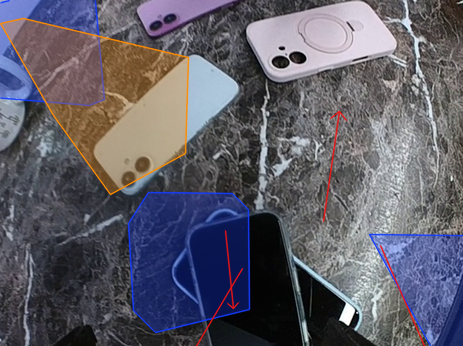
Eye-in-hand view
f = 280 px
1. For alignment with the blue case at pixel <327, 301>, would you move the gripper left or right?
right
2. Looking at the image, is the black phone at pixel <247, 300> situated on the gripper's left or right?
right
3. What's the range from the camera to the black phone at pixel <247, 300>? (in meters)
0.193 m
